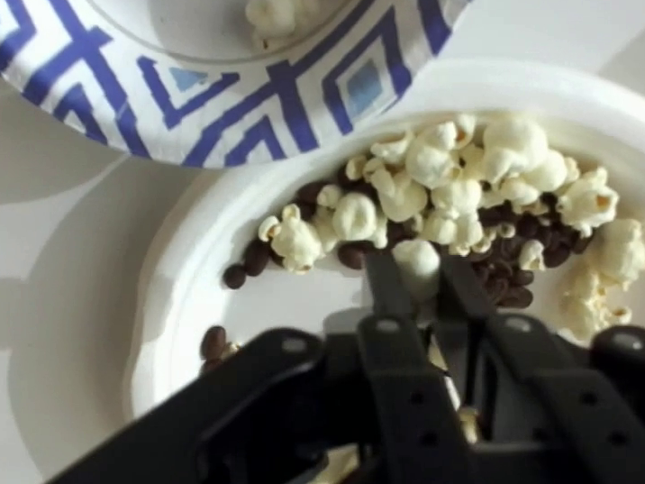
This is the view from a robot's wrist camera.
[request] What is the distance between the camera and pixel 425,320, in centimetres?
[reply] approximately 17.3 centimetres
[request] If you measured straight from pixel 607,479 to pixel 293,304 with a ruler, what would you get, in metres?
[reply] approximately 0.158 metres
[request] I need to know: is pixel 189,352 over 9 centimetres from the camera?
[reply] yep
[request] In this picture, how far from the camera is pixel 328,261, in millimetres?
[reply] approximately 226 millimetres
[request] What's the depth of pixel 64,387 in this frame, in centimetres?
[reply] approximately 24.6 centimetres
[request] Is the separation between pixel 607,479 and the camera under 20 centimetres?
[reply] yep
